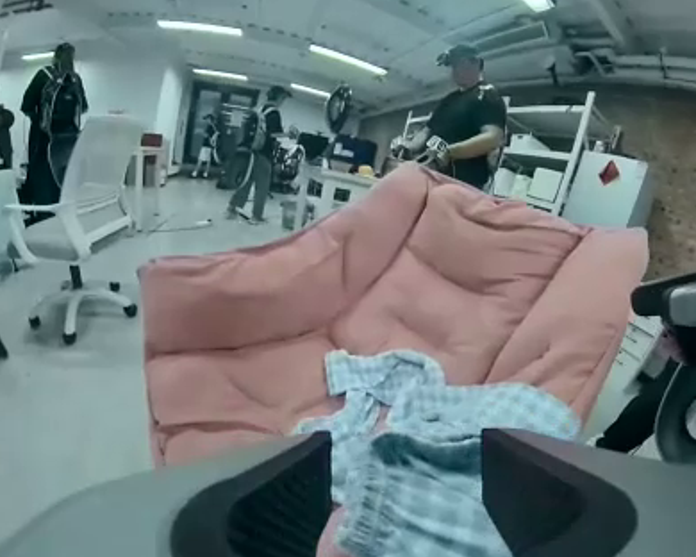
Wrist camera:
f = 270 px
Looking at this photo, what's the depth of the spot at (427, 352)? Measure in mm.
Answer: 520
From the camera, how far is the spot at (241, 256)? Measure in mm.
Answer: 535
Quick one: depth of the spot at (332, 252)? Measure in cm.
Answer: 62.1
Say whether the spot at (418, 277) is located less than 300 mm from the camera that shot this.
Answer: nope
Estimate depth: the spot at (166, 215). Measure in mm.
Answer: 3023
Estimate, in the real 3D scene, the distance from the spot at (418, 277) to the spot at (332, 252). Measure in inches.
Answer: 8.1
